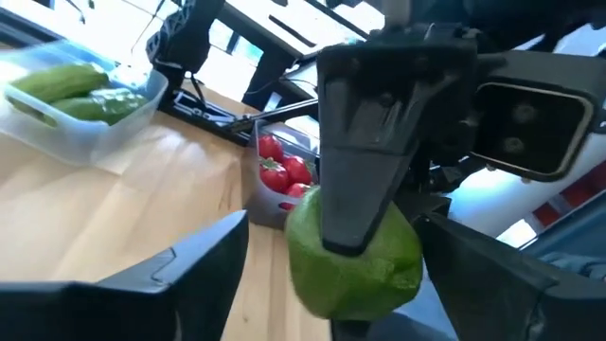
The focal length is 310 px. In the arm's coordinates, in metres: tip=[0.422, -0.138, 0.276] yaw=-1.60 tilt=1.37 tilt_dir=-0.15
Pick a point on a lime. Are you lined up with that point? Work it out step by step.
Lime: at (355, 256)
Where the gripper would land if lowered straight down: (333, 227)
Error right in the picture ≈ -0.001 m
Error up in the picture ≈ -0.022 m
Picture right, in the arm's axes = (cos(yaw), sin(yaw)) = (cos(-1.60), sin(-1.60)) = (-0.029, -1.000)
Picture up, in the arm's axes = (-sin(yaw), cos(yaw)) = (1.000, -0.029)
Move = error right × picture right + error up × picture up = -0.001 × (-0.029, -1.000) + (-0.022) × (1.000, -0.029) = (-0.022, 0.002) m
Goal = tip + move = (0.422, -0.138) + (-0.022, 0.002) = (0.400, -0.136) m
Distance to move = √((-0.022)² + 0.002²) = 0.022 m
Lined up (within 0.02 m)? 0.022 ≥ 0.02, so no
